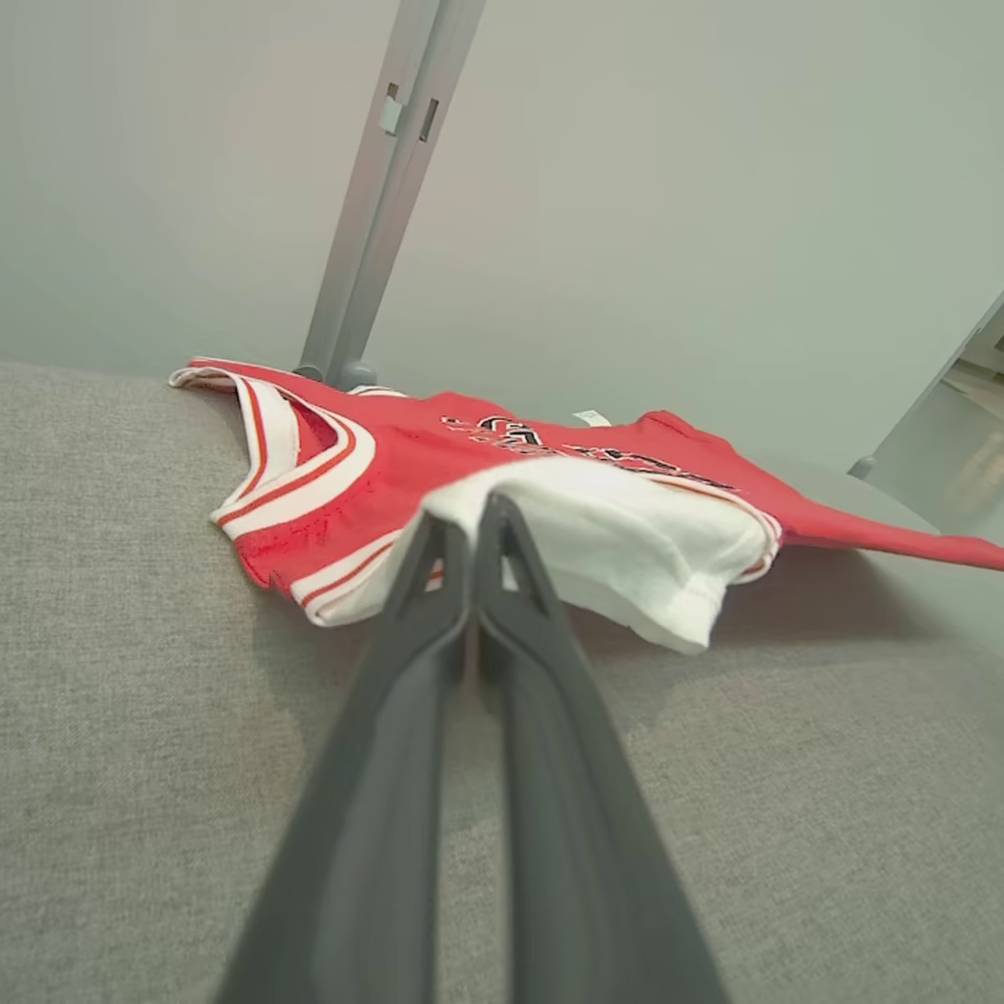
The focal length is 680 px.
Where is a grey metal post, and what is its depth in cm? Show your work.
Pixel: (378, 180)
Edge pixels: (351, 173), (417, 195)
Size in pixels = √((417 − 351)² + (195 − 173)²) = 70 px
Physical size ≈ 6.5 cm
Depth = focal length × physical size / size in pixels = 680 × 6.5 / 70 = 63.1 cm
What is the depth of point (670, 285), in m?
0.798
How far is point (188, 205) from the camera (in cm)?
55.0
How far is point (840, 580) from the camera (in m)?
0.407
